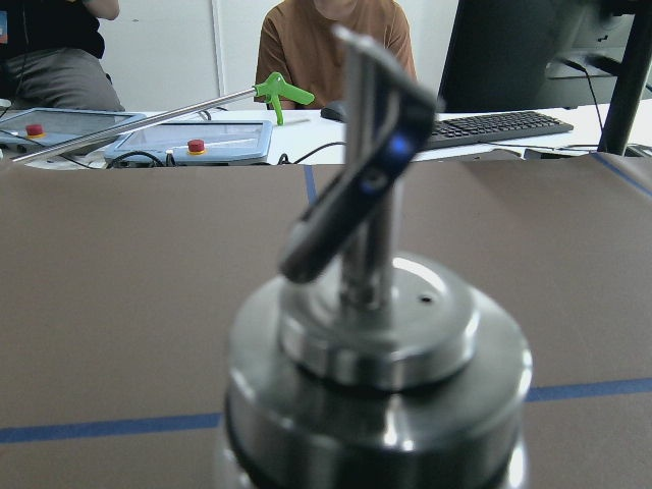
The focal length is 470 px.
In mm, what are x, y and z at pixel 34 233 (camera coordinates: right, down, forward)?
(-276, -9, 443)

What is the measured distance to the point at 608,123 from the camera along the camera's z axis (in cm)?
74.6

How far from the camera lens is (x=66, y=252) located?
41.8 cm

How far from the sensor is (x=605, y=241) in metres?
0.456

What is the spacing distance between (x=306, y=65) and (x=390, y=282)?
139.7cm

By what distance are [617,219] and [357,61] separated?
48.7cm

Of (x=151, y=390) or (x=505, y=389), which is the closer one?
(x=505, y=389)

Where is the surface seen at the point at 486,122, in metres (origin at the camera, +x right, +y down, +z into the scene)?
(0.376, -0.284, 1.113)

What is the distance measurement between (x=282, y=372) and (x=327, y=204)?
0.056 m

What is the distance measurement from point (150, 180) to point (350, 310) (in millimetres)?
477

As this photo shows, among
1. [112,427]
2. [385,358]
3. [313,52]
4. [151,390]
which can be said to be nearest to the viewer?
[385,358]

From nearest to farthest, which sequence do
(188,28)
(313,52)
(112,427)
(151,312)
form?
(112,427) < (151,312) < (313,52) < (188,28)

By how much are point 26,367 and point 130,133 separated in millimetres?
741

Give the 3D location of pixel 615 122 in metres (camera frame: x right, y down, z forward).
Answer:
(0.450, -0.188, 0.733)

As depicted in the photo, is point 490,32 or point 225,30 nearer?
point 490,32

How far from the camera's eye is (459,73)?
0.692 metres

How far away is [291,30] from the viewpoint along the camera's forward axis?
1.399 meters

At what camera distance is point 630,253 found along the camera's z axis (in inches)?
17.32

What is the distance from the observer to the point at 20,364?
0.298 m

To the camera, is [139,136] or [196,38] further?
[196,38]

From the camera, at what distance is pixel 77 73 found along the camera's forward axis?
1.296 meters

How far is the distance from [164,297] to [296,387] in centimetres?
24.7

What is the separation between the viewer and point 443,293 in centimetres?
16.0
